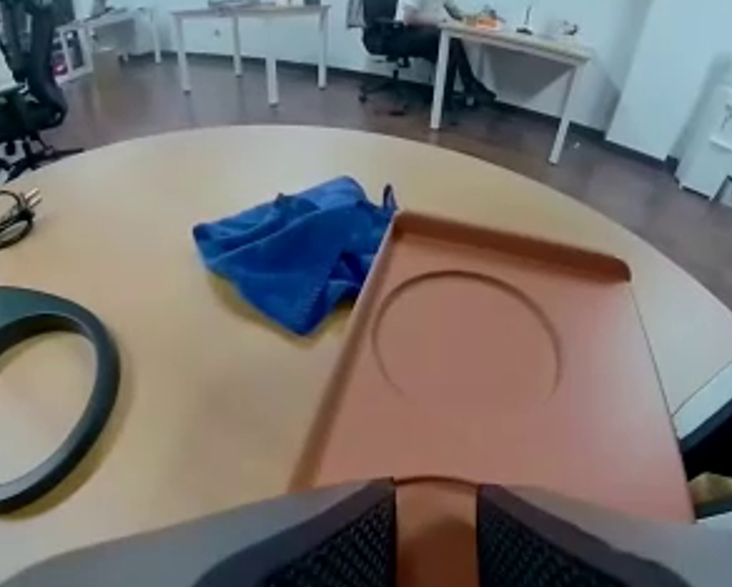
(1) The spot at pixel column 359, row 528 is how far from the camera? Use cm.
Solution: 8.9 cm
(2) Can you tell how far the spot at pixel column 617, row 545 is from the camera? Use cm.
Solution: 6.0 cm
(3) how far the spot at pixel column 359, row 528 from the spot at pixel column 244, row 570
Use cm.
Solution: 3.7 cm
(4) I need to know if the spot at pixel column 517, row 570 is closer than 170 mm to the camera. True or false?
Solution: True
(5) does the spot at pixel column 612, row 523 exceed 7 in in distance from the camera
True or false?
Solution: False
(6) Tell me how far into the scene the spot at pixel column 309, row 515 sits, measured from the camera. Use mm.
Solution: 88 mm
